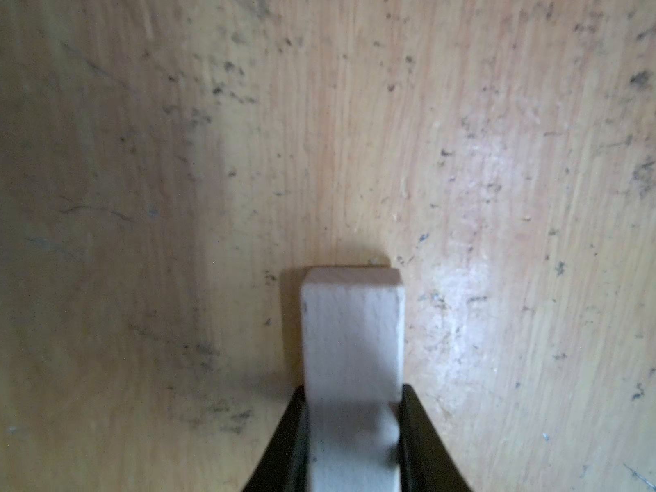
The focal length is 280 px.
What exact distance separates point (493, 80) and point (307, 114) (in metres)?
0.053

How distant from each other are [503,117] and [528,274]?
48 millimetres

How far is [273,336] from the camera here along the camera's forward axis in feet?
0.307

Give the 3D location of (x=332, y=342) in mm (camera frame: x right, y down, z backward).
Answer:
(2, 26, -78)

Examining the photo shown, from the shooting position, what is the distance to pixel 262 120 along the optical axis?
79 mm

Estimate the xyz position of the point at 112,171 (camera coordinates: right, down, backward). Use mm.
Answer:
(-61, -20, -83)

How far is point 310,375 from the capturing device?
0.081 m

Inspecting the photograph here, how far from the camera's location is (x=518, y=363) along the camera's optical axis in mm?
95

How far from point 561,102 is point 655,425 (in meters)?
0.127

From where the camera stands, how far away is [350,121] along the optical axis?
0.078 m

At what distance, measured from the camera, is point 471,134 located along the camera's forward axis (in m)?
0.078

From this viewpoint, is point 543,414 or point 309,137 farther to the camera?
point 543,414

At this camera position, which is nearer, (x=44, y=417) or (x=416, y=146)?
(x=416, y=146)

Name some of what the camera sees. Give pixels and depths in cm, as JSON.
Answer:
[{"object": "tabletop", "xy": [121, 212], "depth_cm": 8.5}, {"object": "pale plank", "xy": [352, 332], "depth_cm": 7.7}]

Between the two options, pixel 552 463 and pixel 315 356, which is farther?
pixel 552 463

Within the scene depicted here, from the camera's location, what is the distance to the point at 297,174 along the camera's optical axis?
0.082 meters

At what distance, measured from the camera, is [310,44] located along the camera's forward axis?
7.4cm

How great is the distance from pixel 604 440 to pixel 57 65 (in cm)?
21.7
